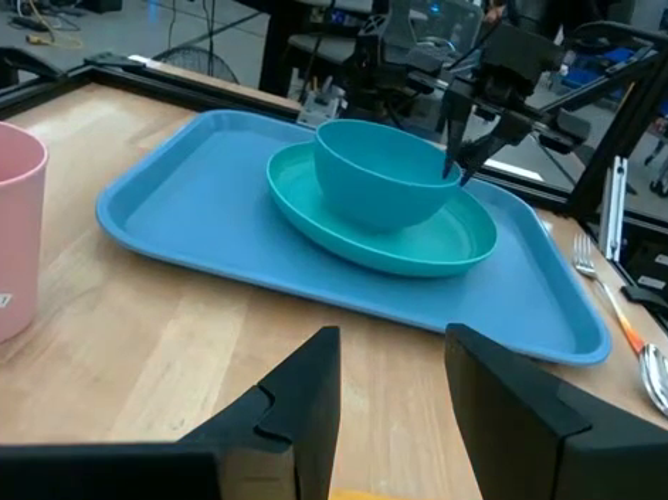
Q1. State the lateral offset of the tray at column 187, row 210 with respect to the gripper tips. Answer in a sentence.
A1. I need to move sideways to line up with the tray at column 187, row 210, and the move is 16.0 cm to the left.

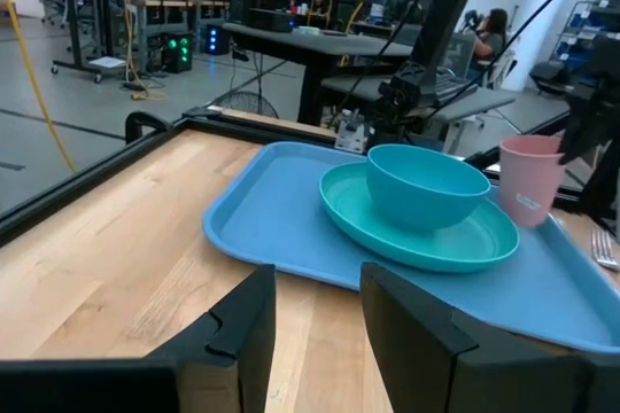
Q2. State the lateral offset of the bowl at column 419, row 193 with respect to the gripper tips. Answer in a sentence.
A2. I need to move sideways to line up with the bowl at column 419, row 193, and the move is 14.3 cm to the right.

